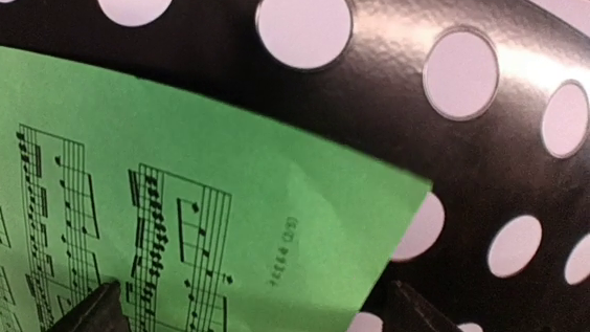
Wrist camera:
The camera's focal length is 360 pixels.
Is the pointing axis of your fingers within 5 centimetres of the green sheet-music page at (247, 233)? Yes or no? Yes.
